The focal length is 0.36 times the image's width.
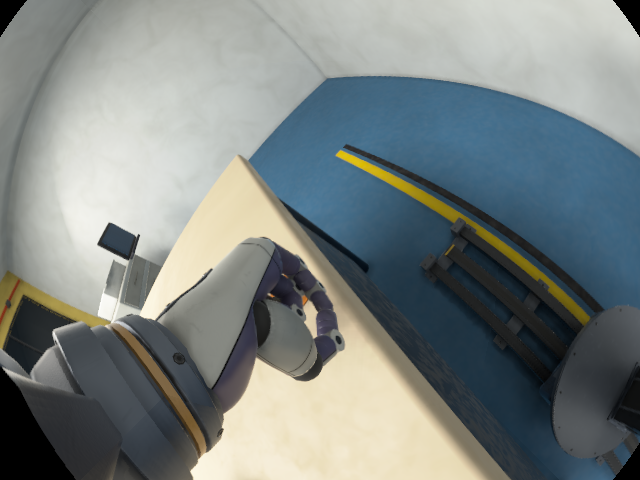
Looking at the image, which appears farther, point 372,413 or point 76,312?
point 76,312

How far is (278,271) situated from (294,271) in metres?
0.046

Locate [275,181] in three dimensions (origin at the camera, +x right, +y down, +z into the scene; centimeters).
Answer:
(-42.4, -55.8, 210.0)

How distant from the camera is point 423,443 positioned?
104mm

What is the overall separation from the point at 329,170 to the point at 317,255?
1.494m

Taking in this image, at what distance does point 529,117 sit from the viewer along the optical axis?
2.588 ft

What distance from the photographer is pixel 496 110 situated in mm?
951

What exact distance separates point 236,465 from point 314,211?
1465mm

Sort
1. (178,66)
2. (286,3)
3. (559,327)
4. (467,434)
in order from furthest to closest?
1. (178,66)
2. (286,3)
3. (559,327)
4. (467,434)

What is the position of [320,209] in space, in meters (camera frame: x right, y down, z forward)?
(0.003, -0.205, 1.526)

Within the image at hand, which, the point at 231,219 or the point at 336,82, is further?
the point at 336,82

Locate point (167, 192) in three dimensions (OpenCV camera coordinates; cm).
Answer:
(-204.8, -63.8, 254.9)

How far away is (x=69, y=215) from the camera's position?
180.2 cm

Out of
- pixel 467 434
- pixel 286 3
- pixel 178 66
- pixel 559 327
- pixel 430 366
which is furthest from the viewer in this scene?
pixel 178 66

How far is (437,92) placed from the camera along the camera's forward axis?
4.306 ft

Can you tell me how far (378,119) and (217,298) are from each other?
1851 millimetres

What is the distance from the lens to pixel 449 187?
3.301 feet

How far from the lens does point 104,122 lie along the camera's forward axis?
1603mm

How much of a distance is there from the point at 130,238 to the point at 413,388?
2.721 meters

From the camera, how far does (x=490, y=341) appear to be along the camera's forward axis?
632 mm

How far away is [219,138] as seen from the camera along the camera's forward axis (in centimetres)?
253.8

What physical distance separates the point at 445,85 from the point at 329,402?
1.991 m
